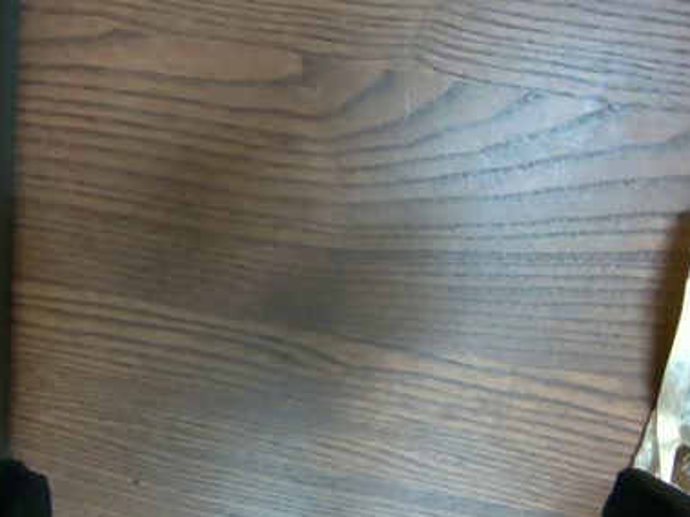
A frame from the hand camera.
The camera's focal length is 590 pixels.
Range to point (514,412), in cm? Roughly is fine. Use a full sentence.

Relative to the camera, point (514,412) sits at a depth of 28 cm.

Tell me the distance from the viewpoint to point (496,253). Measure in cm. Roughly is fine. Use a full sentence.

Point (496,253) sits 27 cm from the camera.

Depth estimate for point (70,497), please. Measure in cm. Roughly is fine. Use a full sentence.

Point (70,497) is at a depth of 30 cm.

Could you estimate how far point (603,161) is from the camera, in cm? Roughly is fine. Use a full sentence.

The distance from the camera to point (603,161) is 26 cm.

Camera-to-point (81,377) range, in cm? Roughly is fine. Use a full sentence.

Point (81,377) lies at roughly 29 cm from the camera.

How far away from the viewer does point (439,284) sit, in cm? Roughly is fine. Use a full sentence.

Point (439,284) sits 27 cm from the camera.

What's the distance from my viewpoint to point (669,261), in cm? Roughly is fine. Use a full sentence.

Seen from the camera, point (669,261) lies at a depth of 27 cm.

